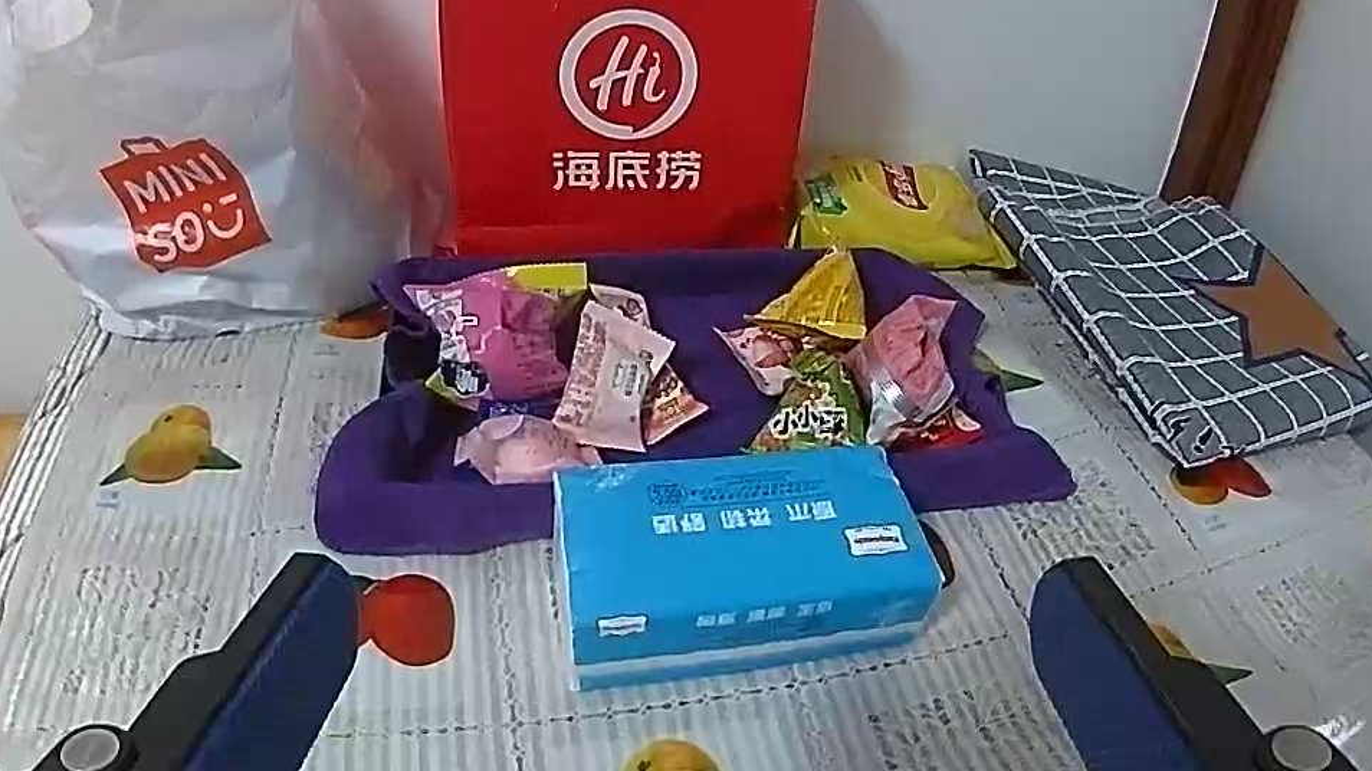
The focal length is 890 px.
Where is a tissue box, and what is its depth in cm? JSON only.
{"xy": [691, 564], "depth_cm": 34.3}
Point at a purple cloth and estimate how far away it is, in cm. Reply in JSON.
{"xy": [394, 492], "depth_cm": 39.0}
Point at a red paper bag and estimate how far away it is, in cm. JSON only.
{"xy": [626, 19], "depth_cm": 50.2}
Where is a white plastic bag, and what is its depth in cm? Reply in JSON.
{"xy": [171, 97], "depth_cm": 40.8}
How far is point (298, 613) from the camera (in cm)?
9.1
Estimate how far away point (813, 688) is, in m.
0.361
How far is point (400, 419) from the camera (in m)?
0.436
